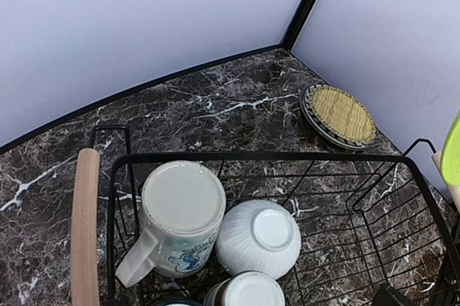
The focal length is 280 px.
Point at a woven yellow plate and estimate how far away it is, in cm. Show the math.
Pixel: (341, 113)
Edge pixels: (312, 92), (374, 138)
Span in the image = √((374 - 312)² + (138 - 92)²) = 77 px
Real span ≈ 17.7 cm
Distance from the camera = focal length · real span / span in the image = 280 · 17.7 / 77 = 64.4 cm
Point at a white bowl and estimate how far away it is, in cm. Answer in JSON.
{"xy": [259, 239], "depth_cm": 31.3}
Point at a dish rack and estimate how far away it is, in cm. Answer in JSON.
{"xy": [366, 211], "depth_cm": 47.4}
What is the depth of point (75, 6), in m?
0.308
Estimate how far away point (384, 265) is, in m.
0.424
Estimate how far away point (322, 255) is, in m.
0.424
